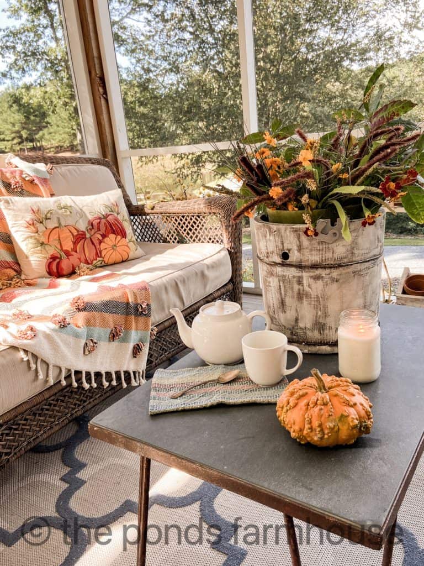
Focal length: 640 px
Query: what is distance of the glass jar candle at (x=359, y=346) to the camera
I need it in meters. Leave out the unit.
Result: 1.26
Query: what is distance of the woven striped placemat at (x=207, y=390) to the camera
I need it in meters. Leave out the unit.
Result: 1.30
Query: what is distance of the white ceramic teapot at (x=218, y=331) to the camera
I need it in meters. Leave out the unit.
Result: 1.36
Query: what is distance of the weathered wooden bucket at (x=318, y=279) to the camera
I need it in meters. Leave out the unit.
Result: 1.36
Query: what is distance of the orange warty pumpkin at (x=324, y=410) to the camera
I need it in meters. Leave out the unit.
Result: 1.09
